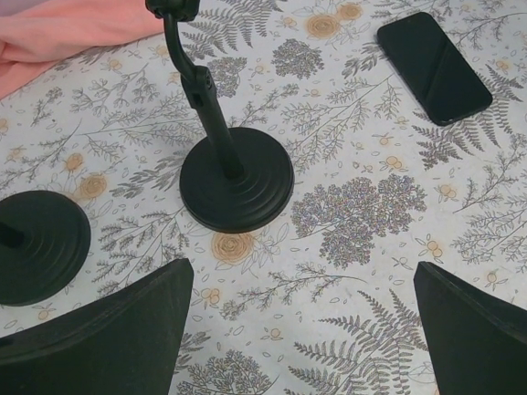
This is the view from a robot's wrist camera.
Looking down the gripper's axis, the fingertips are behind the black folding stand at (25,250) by 12.4cm.
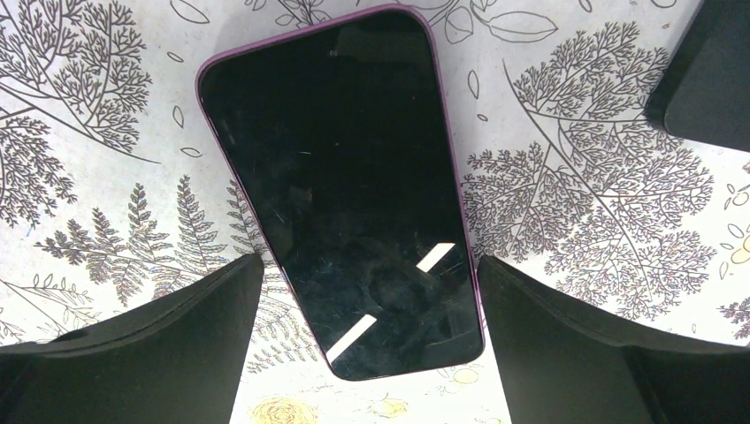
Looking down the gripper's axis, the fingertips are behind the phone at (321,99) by 1.7cm.
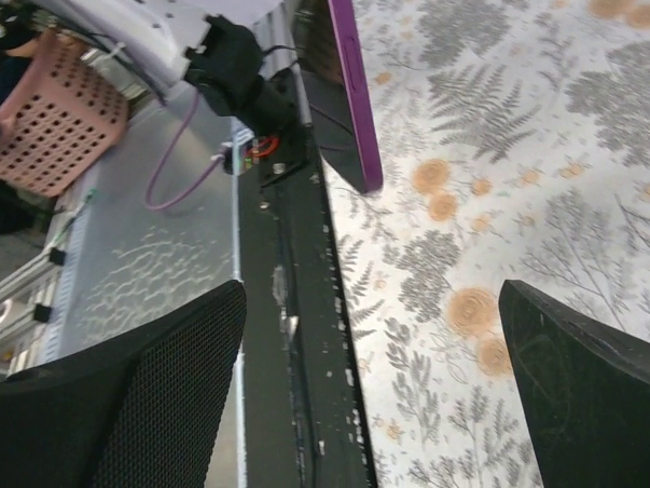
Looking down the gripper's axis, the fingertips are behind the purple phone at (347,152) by 6.2cm.
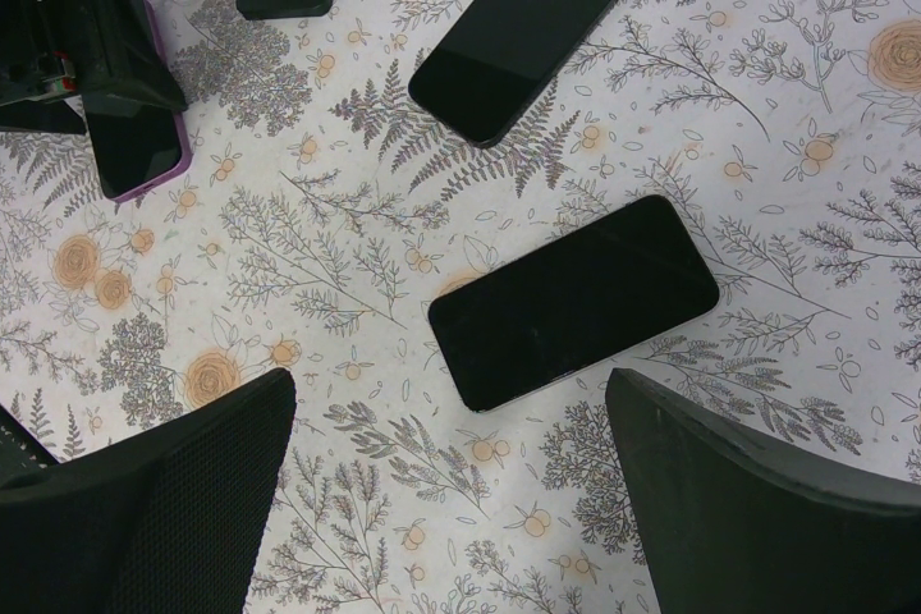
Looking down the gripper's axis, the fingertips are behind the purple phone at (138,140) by 25.8cm.
